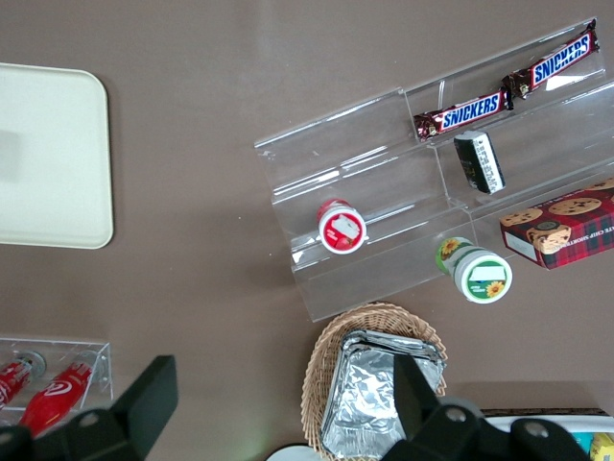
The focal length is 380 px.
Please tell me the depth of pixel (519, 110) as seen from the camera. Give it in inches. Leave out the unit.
22

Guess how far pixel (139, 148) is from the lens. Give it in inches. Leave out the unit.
22

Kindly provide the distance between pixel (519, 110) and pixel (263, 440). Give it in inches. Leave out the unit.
27

